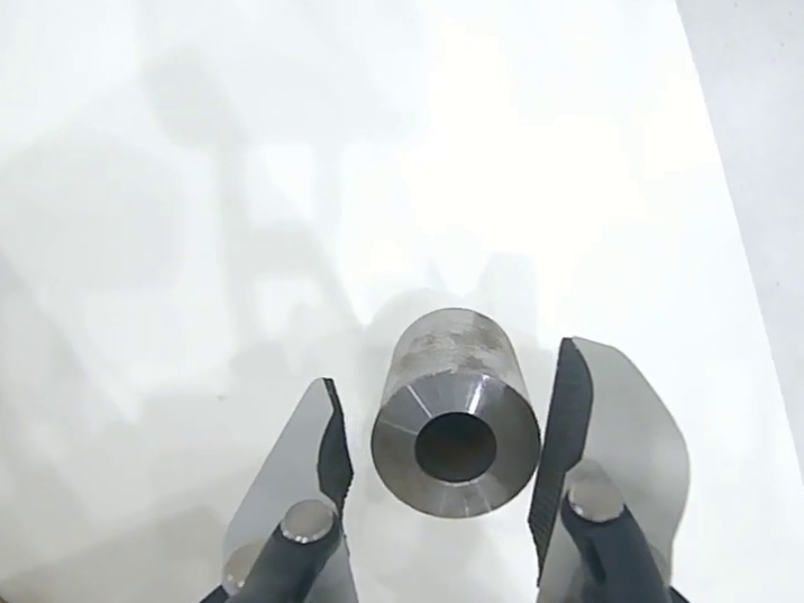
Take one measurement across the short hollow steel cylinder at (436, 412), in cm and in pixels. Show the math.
Real size ~ 3.0 cm
Endpoints: (380, 412), (533, 412)
Size in the image = 533 - 380 = 153 px
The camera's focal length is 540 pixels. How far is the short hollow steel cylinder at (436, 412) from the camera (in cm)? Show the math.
Distance from the camera = focal length * real size / size in the image = 540 * 3.0 / 153 = 10.6 cm
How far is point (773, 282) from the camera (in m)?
0.702
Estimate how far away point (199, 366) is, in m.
0.168
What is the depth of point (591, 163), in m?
0.143
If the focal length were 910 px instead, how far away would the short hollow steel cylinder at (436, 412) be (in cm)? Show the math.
Distance from the camera = focal length * real size / size in the image = 910 * 3.0 / 153 = 17.8 cm
